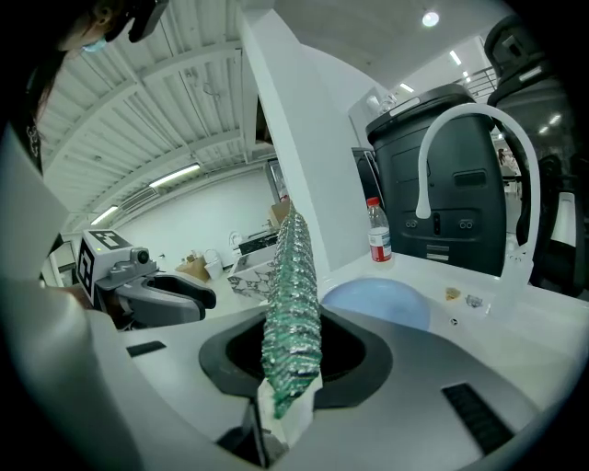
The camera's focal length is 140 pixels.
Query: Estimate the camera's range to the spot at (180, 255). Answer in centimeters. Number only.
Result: 336.2
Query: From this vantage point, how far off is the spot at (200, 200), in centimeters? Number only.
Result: 339.7
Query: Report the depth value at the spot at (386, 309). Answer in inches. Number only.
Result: 10.9
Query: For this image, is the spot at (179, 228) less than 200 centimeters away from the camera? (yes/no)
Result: no
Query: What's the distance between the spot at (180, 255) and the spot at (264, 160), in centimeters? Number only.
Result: 363.9
